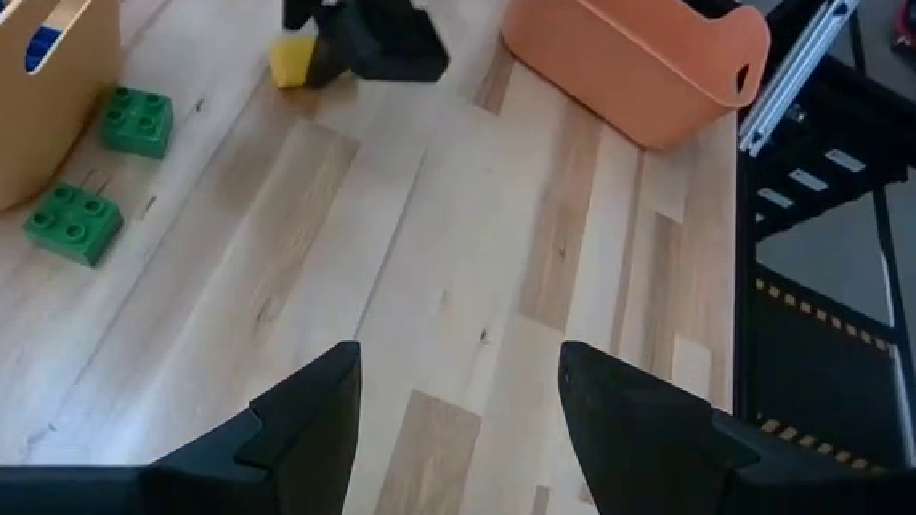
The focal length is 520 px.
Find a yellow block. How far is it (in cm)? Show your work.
Location: (291, 52)
Endpoints: (291, 36), (291, 85)
Apparent size = 85 − 36 = 49 px
Real size ≈ 3.4 cm
Distance from the camera = focal length × real size / apparent size = 520 × 3.4 / 49 = 36.1 cm
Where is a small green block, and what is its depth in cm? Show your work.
Location: (140, 116)
Endpoints: (130, 153), (144, 92)
Apparent size = √((144 − 130)² + (153 − 92)²) = 63 px
Real size ≈ 3.7 cm
Distance from the camera = focal length × real size / apparent size = 520 × 3.7 / 63 = 30.5 cm
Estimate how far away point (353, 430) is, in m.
0.097
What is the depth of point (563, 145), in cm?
41.7
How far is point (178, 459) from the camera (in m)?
0.062
